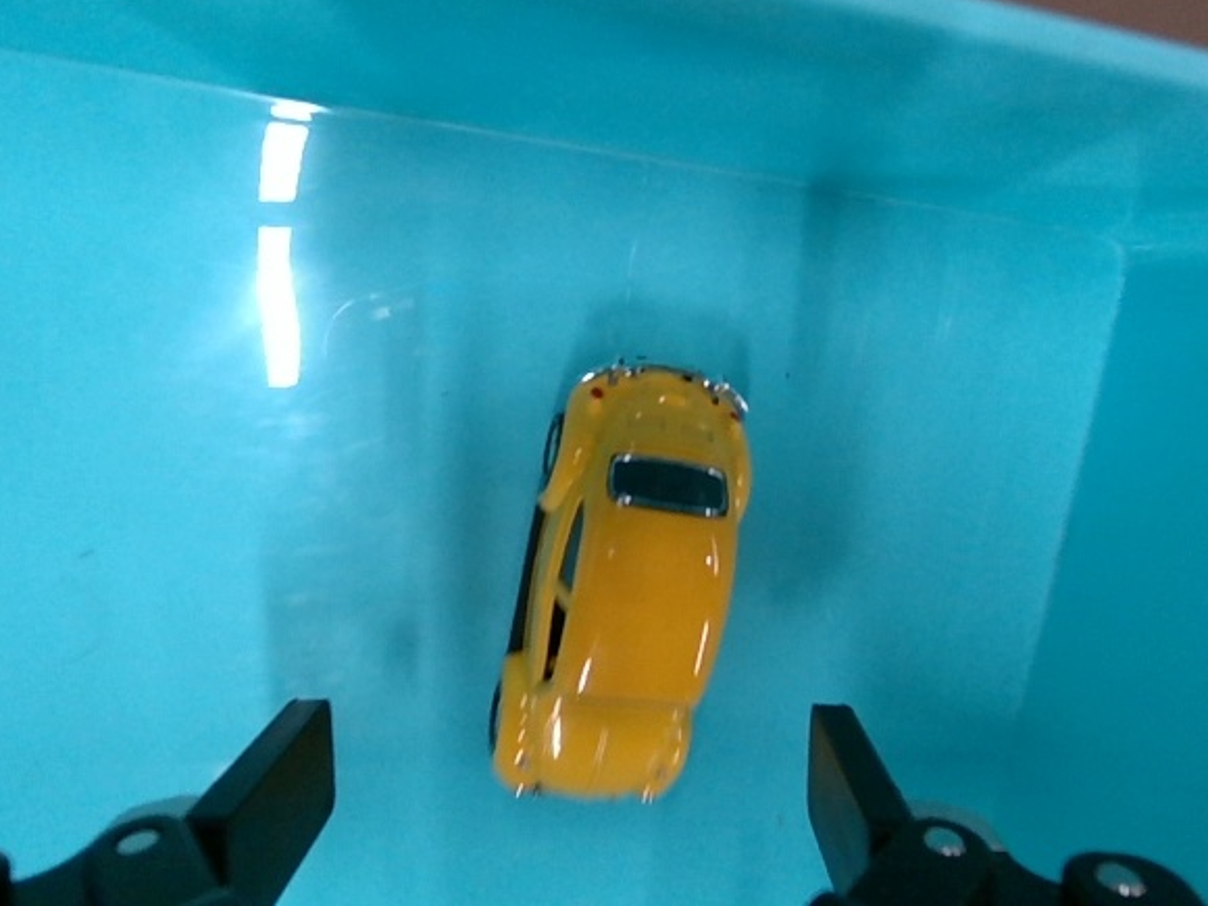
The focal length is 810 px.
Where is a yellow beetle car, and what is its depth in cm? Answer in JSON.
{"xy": [623, 582], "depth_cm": 16.3}
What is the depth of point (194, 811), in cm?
11.4
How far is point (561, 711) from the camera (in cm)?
17.0
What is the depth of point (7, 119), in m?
0.162
